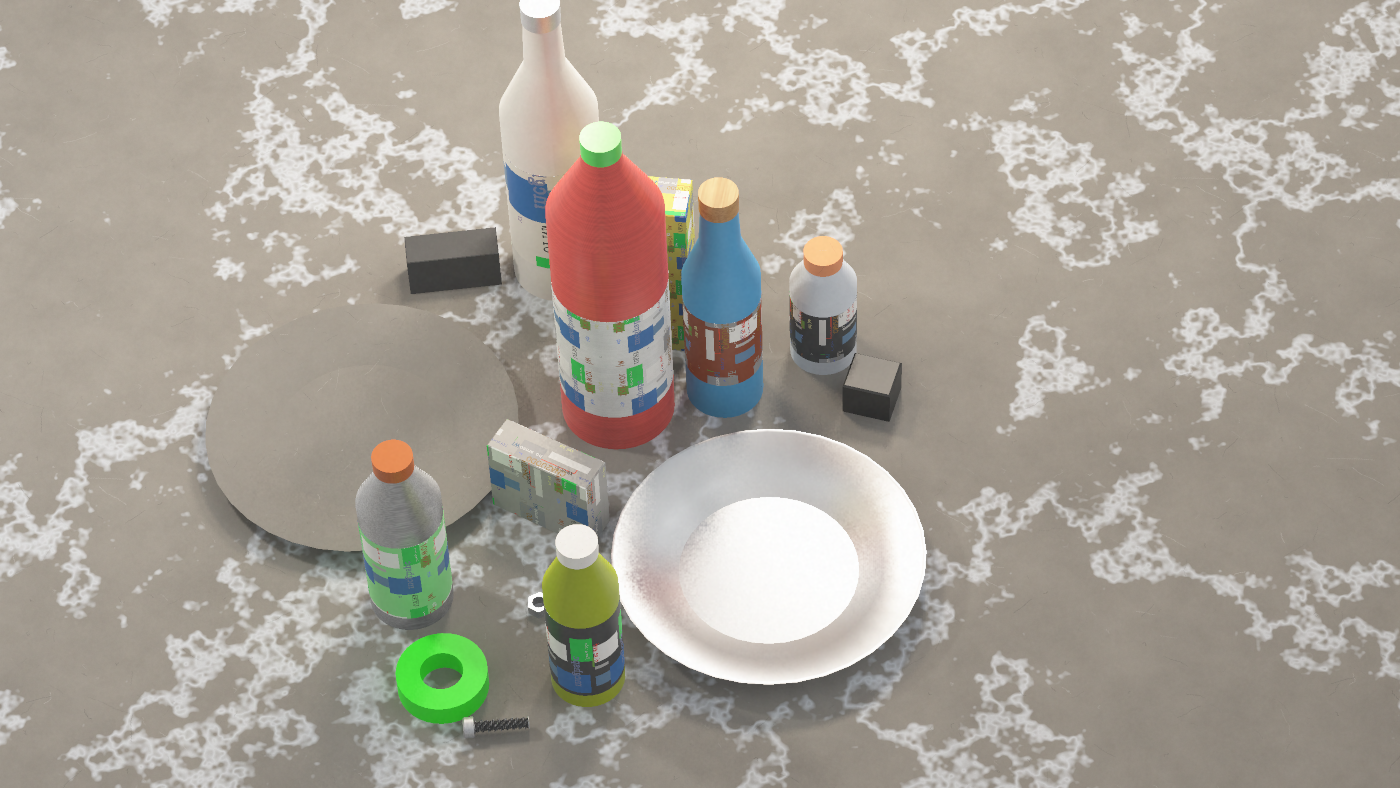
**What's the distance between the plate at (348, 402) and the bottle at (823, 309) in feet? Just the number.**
1.2

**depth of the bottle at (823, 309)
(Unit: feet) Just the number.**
9.9

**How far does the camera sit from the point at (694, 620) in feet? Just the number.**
9.7

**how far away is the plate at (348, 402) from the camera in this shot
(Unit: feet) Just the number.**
10.1

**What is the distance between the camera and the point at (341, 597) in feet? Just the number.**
9.8

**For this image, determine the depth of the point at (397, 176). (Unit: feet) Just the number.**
10.6

